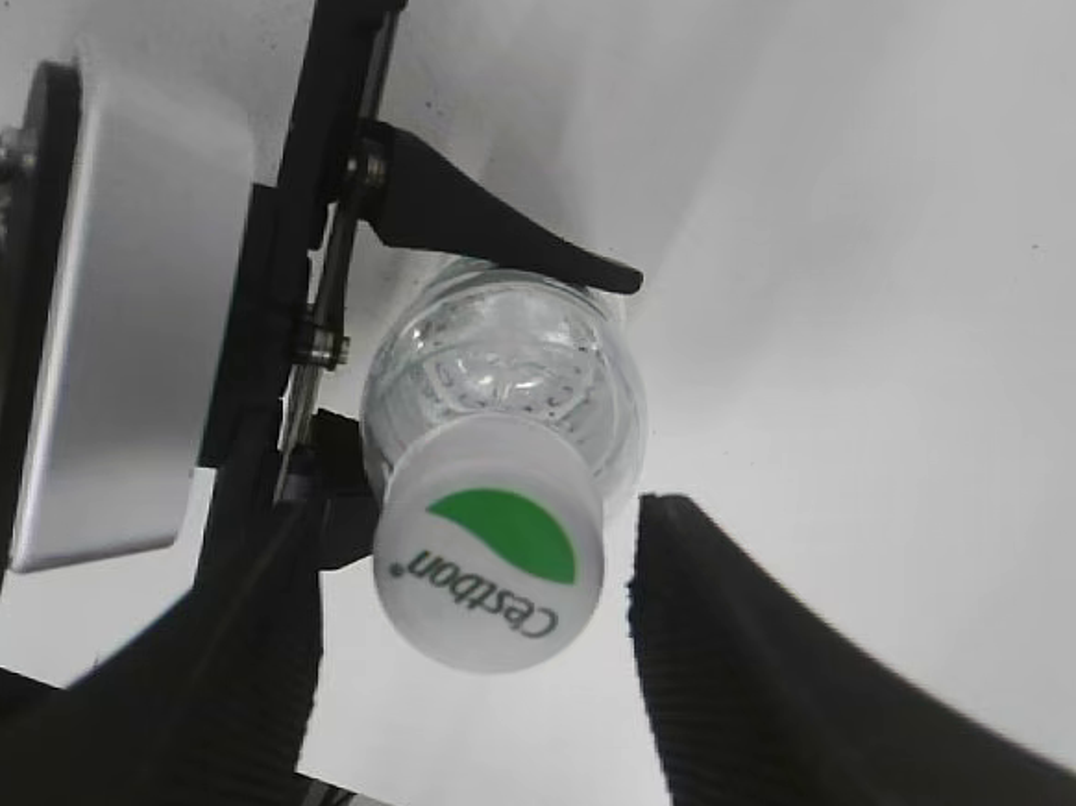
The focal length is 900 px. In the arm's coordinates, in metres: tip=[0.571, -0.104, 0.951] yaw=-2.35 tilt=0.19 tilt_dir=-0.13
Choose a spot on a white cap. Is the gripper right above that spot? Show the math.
White cap: pixel (490, 529)
Going straight down, the gripper lands at: (480, 567)
Offset right in the picture: about 0.001 m
Offset up in the picture: about 0.007 m
Picture right, in the arm's axes = (cos(yaw), sin(yaw)) = (cos(-2.35), sin(-2.35)) = (-0.703, -0.711)
Picture up, in the arm's axes = (-sin(yaw), cos(yaw)) = (0.711, -0.703)
Move = offset right * picture right + offset up * picture up = 0.001 * (-0.703, -0.711) + 0.007 * (0.711, -0.703) = (0.004, -0.006) m
New position = tip + move = (0.571, -0.104) + (0.004, -0.006) = (0.575, -0.110) m
Distance to move = sqrt(0.004^2 + (-0.006)^2) = 0.007 m
Lined up (within 0.02 m)? 0.007 < 0.02, so yes
